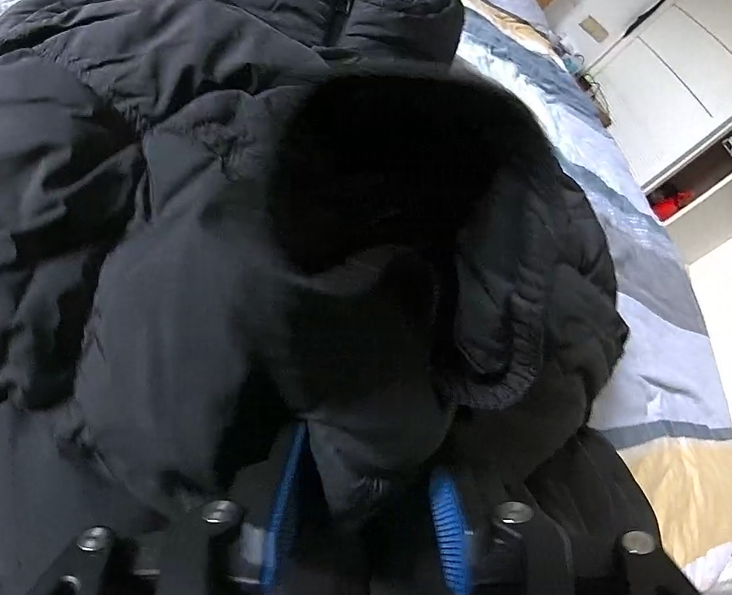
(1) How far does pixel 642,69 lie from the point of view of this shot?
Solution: It's 58.4 in away.
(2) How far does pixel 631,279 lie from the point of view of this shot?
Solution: It's 20.2 in away.
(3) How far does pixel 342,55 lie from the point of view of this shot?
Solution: It's 12.5 in away.
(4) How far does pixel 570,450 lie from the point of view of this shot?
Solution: It's 9.4 in away.
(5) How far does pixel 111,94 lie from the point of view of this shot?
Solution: It's 5.1 in away.
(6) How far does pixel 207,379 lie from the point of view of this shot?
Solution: It's 3.6 in away.
